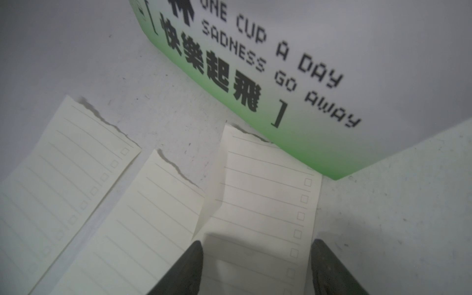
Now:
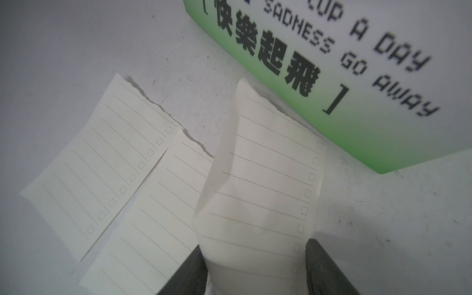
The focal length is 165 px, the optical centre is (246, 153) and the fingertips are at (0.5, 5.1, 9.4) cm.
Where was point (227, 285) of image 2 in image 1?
out of view
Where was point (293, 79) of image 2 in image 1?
[240, 95]
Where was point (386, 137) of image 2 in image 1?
[328, 145]
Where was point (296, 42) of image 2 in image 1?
[235, 61]
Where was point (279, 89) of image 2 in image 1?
[232, 105]
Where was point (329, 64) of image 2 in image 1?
[266, 81]
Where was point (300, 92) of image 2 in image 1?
[249, 107]
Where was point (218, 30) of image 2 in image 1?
[170, 50]
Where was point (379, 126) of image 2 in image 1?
[319, 135]
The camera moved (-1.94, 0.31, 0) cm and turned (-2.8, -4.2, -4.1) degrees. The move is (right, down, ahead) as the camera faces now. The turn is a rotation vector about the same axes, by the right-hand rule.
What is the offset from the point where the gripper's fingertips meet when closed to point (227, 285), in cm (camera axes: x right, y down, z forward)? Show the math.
Match in image 1: out of view, so can't triangulate
Depth: about 8.7 cm
Right of the camera: about -1.0 cm
Down from the camera: about 6.5 cm
Offset = (right, down, depth) - fingertips = (-1.0, 6.5, 8.7) - (0.5, 5.1, 9.4) = (-1.5, 1.4, -0.7) cm
Between the fingers? yes
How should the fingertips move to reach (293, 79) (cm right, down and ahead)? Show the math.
Match in image 1: (240, 95)
Lens distortion: small
Corrected for the turn = (240, 95) rotated by (2.8, 4.2, 4.1) degrees = (257, 86)
Parallax in x = 257 - 293 = -36 px
Pixels from centre = 257 - 246 = 11 px
Depth = (focal length * move right - pixels from centre * move ahead) / parallax = (165 * (-1.94) - 11 * 0) / (-36) = (-320.1 - 0) / (-36) = -320.1 / (-36) = 8.9 cm
Right of the camera: about 2.5 cm
Down from the camera: about -3.7 cm
Offset = (right, down, depth) - fingertips = (2.5, -3.7, 8.9) - (0.5, 5.1, 9.4) = (2.0, -8.8, -0.5) cm
Between the fingers? no
